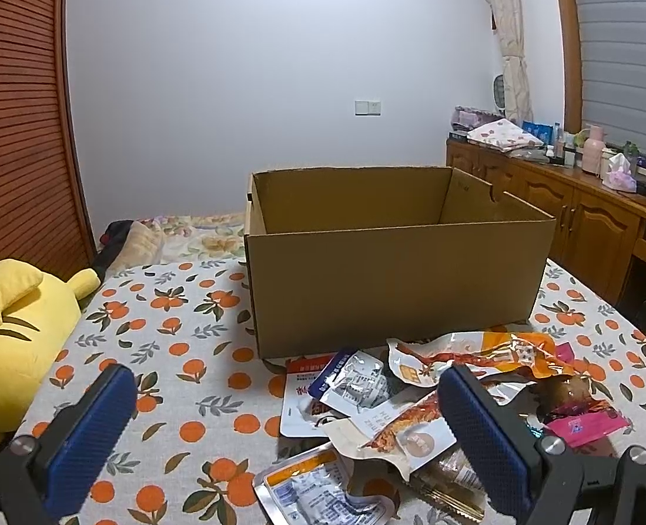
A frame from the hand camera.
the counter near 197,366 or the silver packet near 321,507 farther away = counter
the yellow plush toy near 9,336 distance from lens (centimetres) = 38.1
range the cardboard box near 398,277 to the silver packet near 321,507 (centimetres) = 19.2
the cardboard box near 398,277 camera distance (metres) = 0.303
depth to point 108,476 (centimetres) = 18.9
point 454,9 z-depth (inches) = 75.4
